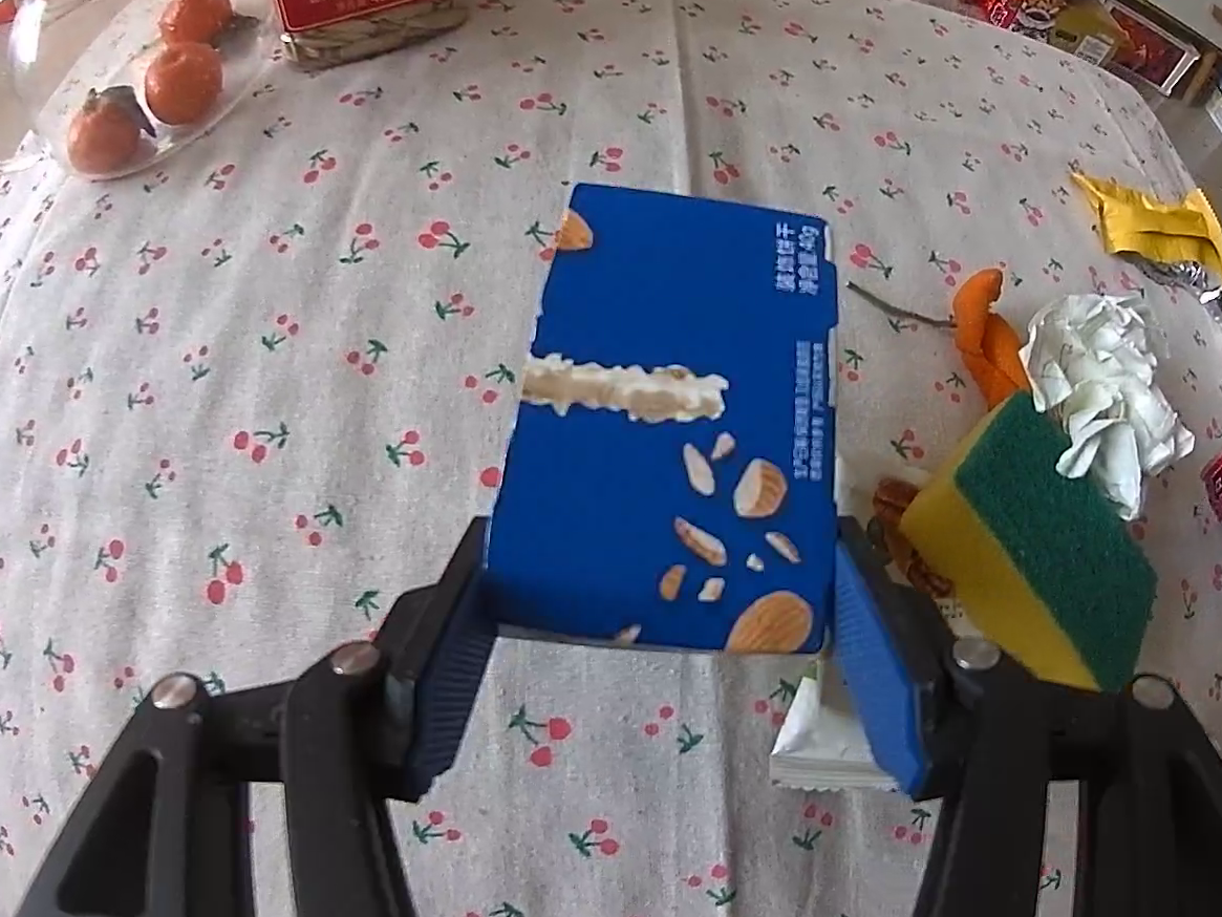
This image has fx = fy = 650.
Operator: If the small tissue seen at (1087, 356) were knocked straight sideways toward the farther of the photo's left and right edges, which edge would it head for, left or right?
Robot: left
Operator: If a printed copy of the photo were rotated by 180 degrees once, where would the small tissue seen at (1087, 356) be, left or right?
Robot: left
Operator: Suppose you tipped the photo onto its side so its top edge faced right. Which of the yellow-green sponge seen at (1046, 569) or the small tissue seen at (1087, 356) would sit nearer the left edge?
Robot: the yellow-green sponge
